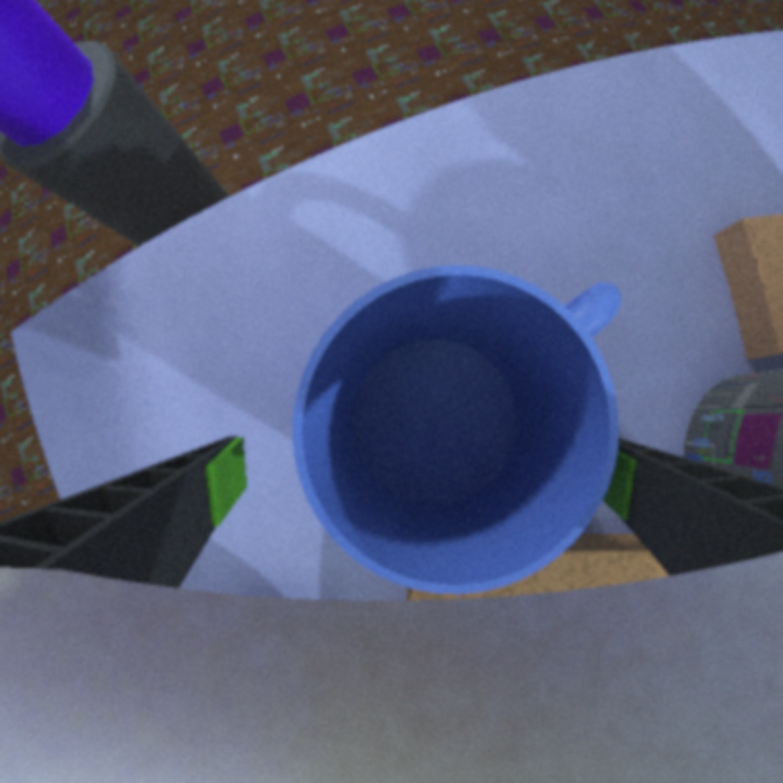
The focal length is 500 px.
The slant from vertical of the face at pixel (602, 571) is 90 degrees.
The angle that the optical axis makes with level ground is 87 degrees.
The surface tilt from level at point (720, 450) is 90 degrees.
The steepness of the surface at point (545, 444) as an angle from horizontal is 89 degrees.
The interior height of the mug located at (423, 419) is 0.09 metres.
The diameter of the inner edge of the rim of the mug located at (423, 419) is 0.07 metres.
